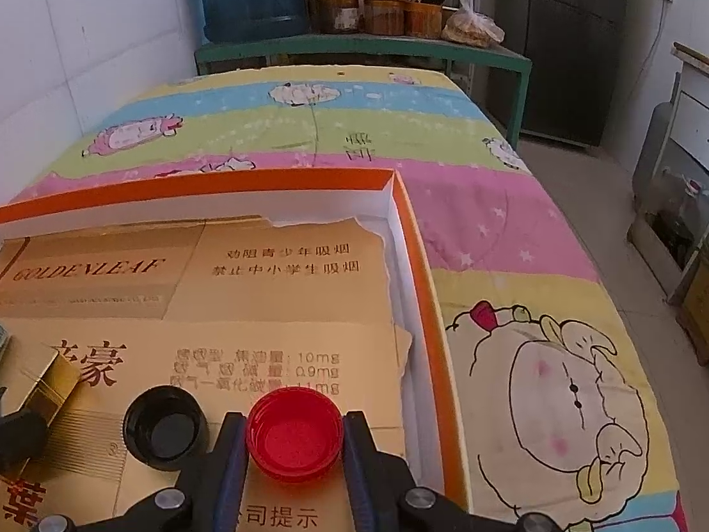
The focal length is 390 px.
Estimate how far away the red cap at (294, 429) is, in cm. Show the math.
Actual span ≈ 3.1 cm
Endpoints: (294, 386), (294, 484)
Span in pixels = 484 - 386 = 98 px
Distance from the camera = focal length * actual span / span in pixels = 390 * 3.1 / 98 = 12.3 cm
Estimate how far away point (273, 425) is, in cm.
12.7
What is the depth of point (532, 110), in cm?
146.4
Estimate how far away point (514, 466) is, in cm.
12.5
